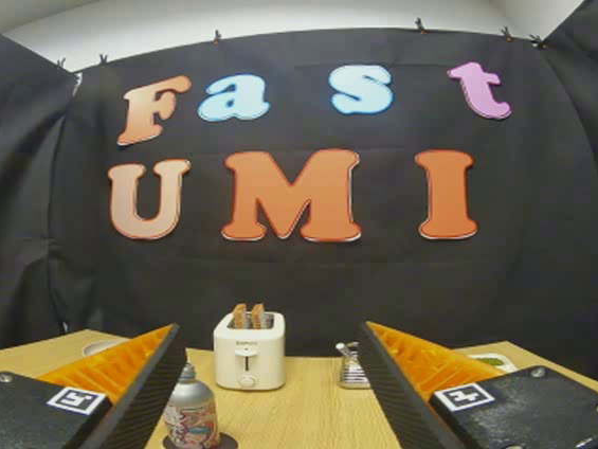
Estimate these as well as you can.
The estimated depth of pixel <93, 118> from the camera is 98.9 centimetres.
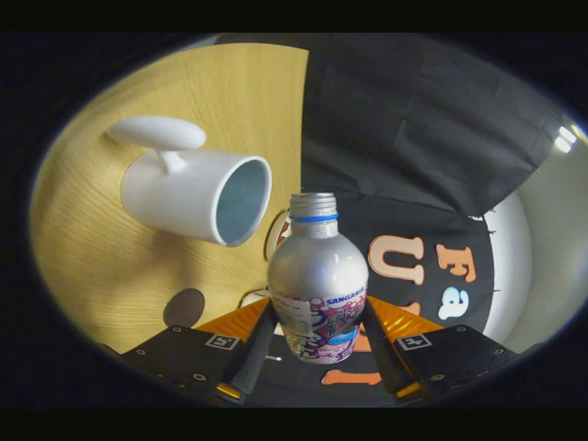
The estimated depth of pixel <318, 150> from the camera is 81.3 centimetres.
